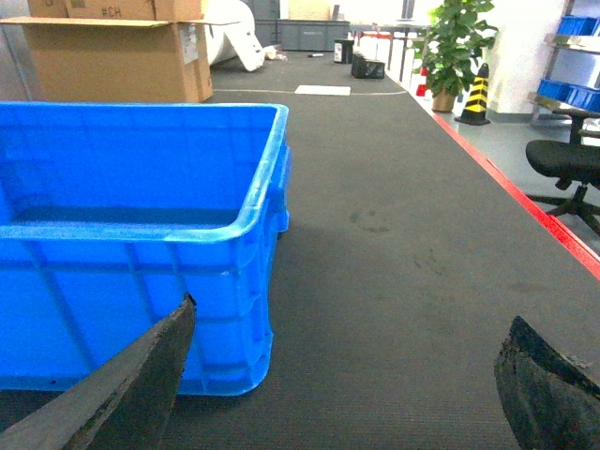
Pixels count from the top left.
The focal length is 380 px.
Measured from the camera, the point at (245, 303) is 27.5 cm away.
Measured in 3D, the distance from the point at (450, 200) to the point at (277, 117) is 36.5 cm.
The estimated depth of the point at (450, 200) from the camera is 66.0 cm.
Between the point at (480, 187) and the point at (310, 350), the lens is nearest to the point at (310, 350).
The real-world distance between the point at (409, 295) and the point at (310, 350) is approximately 14.1 cm.
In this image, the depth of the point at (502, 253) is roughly 51.4 cm.
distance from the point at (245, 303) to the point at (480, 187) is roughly 59.2 cm
